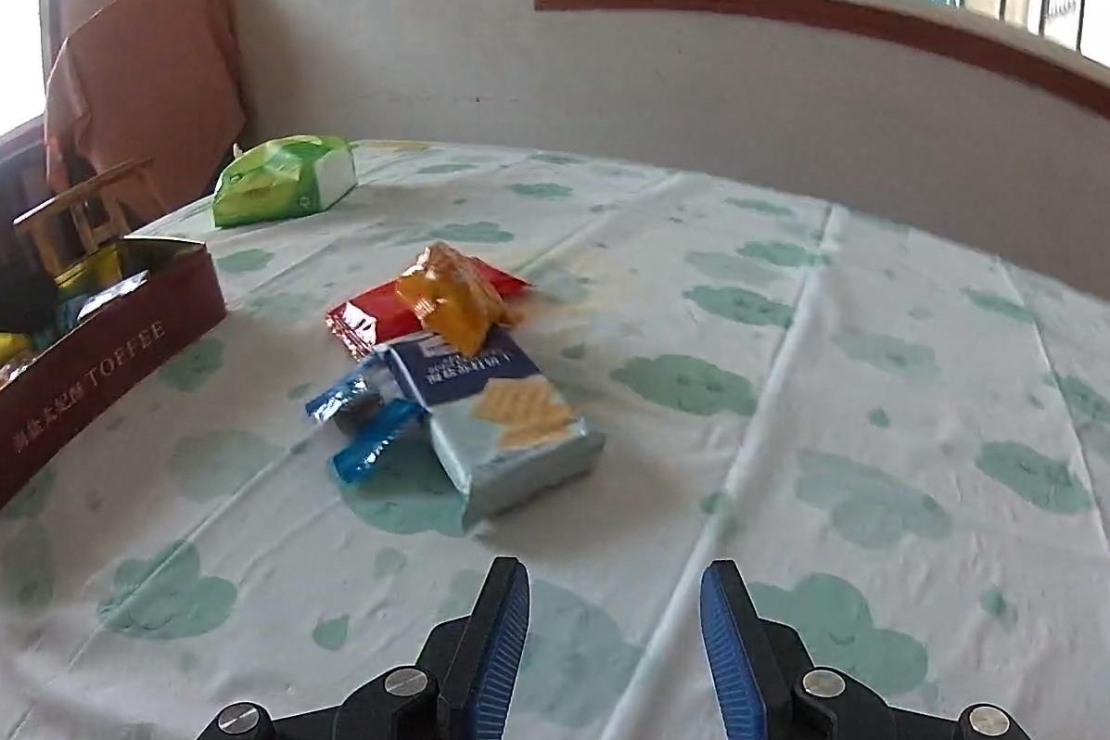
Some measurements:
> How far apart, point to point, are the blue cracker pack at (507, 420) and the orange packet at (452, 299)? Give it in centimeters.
7.3
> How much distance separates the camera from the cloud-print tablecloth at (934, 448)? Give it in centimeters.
23.2
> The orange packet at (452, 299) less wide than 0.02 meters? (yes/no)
No
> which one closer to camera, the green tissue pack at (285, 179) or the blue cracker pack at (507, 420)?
blue cracker pack
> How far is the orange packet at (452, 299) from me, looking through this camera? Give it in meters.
0.248
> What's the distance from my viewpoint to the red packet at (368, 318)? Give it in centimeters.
28.0
